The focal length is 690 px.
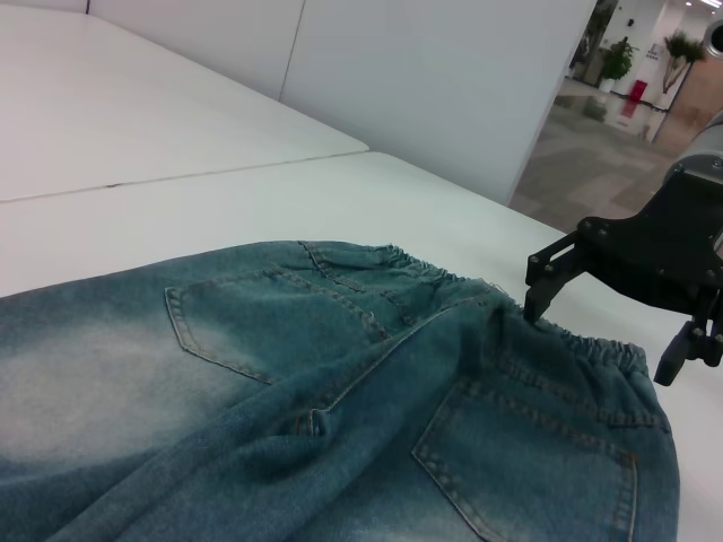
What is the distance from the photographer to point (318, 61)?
1041mm

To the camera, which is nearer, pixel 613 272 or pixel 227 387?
pixel 227 387

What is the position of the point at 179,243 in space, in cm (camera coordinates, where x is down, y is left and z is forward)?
(-2.4, 13.3, 52.2)

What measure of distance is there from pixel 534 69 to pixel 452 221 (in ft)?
0.89

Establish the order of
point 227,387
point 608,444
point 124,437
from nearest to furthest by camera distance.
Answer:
point 124,437
point 227,387
point 608,444

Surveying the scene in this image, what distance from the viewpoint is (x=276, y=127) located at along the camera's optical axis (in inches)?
36.19

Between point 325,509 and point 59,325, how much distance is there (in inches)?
7.05

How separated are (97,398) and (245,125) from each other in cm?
59.4

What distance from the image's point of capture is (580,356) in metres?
0.49

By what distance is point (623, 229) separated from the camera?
0.46 meters

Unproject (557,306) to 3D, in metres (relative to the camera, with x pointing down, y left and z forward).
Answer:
(0.030, -0.189, 0.641)

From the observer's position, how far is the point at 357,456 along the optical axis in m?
0.34

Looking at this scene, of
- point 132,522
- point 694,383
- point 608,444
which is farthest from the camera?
point 694,383

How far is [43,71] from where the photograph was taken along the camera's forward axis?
2.674ft

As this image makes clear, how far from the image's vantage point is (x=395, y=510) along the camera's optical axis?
13.08 inches

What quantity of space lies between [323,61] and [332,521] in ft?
2.77

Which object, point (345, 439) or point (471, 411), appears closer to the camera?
point (345, 439)

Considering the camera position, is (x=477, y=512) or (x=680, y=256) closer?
(x=477, y=512)

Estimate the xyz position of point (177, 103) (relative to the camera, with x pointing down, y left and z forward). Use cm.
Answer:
(-21.7, 22.3, 87.6)

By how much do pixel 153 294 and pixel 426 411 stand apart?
18.5cm

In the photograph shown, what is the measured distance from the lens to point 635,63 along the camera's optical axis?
444.5 centimetres

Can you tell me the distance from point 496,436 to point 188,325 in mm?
195

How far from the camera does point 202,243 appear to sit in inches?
21.05
